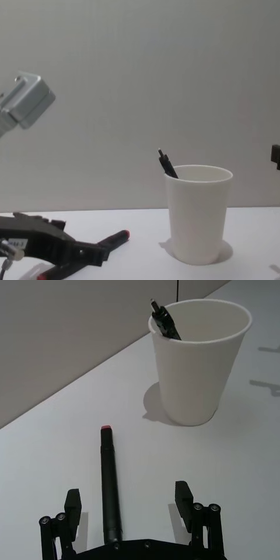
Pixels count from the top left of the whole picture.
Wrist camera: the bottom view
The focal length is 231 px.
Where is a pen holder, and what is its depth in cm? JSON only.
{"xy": [199, 362], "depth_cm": 19.4}
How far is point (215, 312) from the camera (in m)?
0.23
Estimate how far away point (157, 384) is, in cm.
33.7
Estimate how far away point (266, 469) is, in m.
0.23
